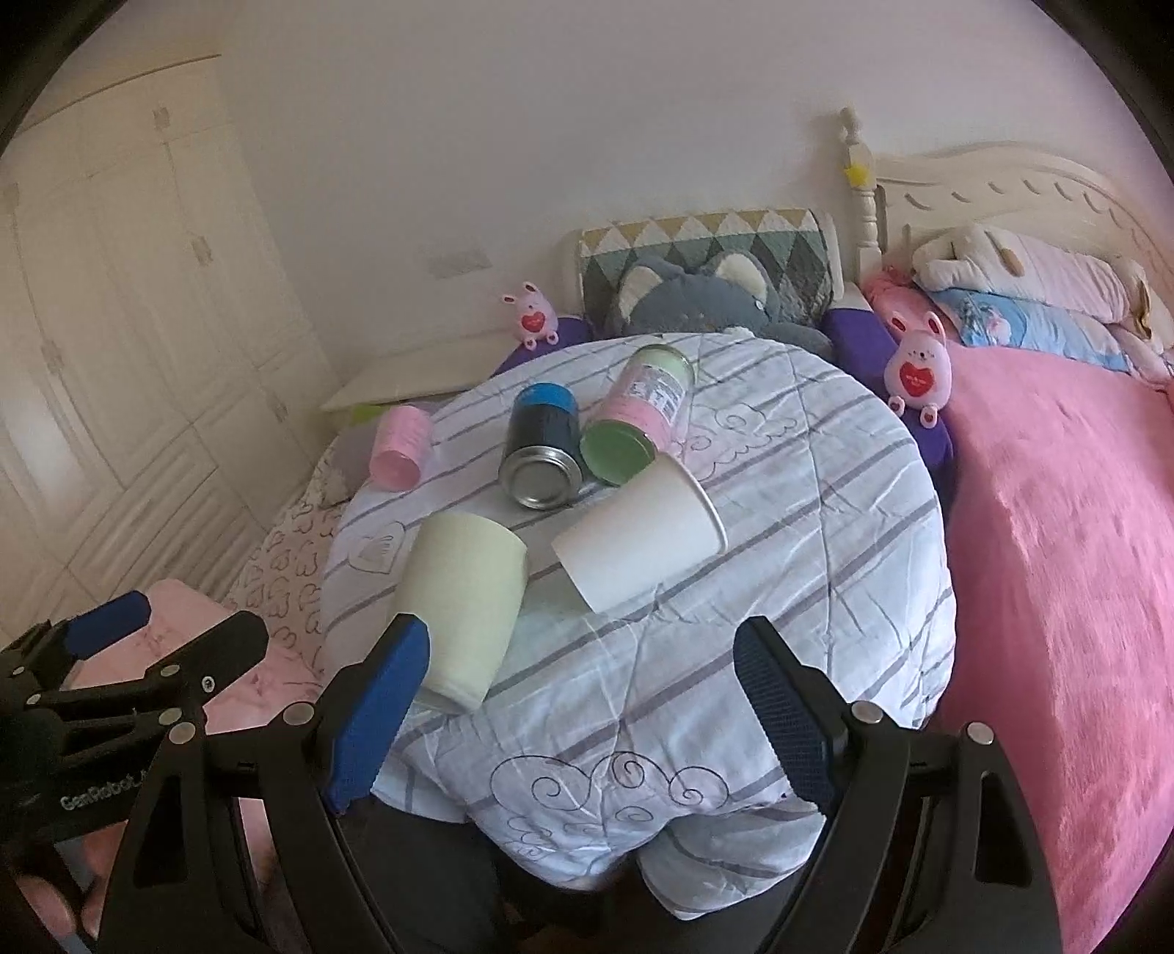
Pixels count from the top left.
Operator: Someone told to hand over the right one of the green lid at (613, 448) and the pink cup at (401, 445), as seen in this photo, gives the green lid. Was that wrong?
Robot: no
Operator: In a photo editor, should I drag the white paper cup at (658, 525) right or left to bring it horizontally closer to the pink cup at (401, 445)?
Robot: left
